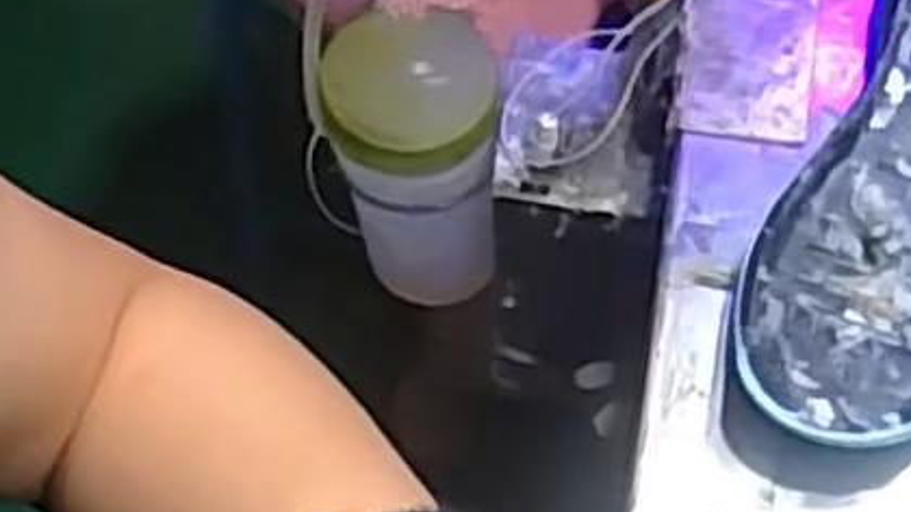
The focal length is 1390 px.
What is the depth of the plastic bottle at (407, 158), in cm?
62.2
